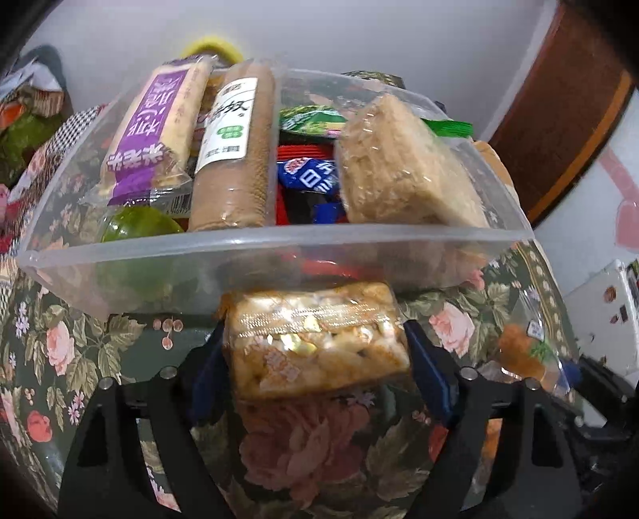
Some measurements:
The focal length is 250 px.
Q: Estimate the camera's range to the brown roll near (234, 148).
(A) 3 inches (B) 2 inches
A: (A)
Q: What is the distance between the brown roll near (234, 148) and the surface at (243, 334), measured point to point?
(A) 3 inches (B) 2 inches
A: (A)
Q: quick q: the purple-labelled bar near (155, 131) under 1 inch from the cam?
(A) No (B) Yes
A: (A)
Q: Work out how far the wrapped peanut brittle block near (316, 343) is from the surface at (145, 164). Measure in inches. Roughly is fine.
A: 4 inches
Q: Determine whether the wrapped peanut brittle block near (316, 343) is located at a distance greater than 2 inches from the camera.
(A) No (B) Yes
A: (B)
Q: Work out how far the pale rice cake block near (403, 172) is from the camera's viewpoint.
(A) 3 inches (B) 9 inches (C) 5 inches
A: (A)
